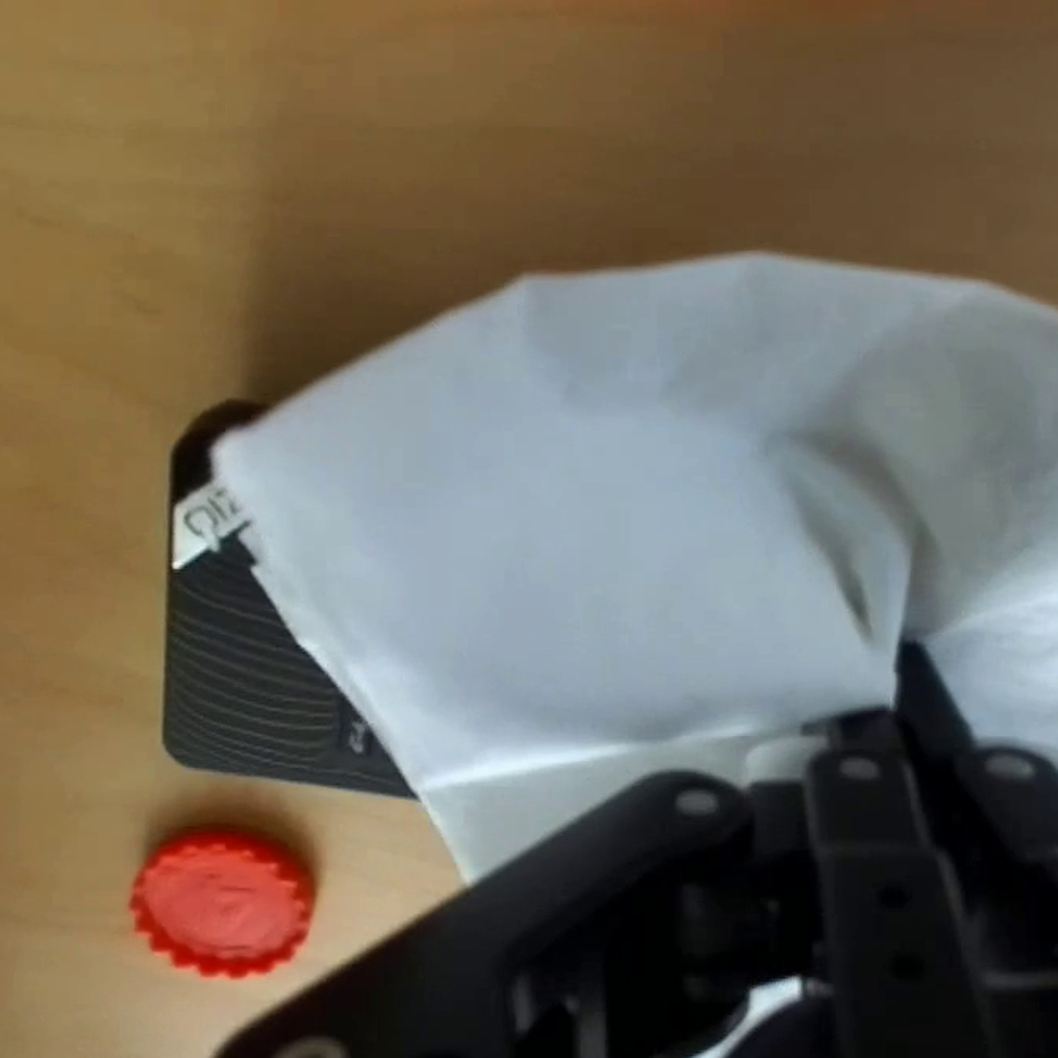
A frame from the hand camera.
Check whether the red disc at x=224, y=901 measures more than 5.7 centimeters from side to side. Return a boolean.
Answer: False
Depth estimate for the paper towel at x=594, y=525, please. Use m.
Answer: 0.157 meters from the camera.
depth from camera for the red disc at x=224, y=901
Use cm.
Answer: About 21.3 centimeters.
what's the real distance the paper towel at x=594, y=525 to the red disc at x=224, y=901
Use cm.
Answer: 11.2 centimeters
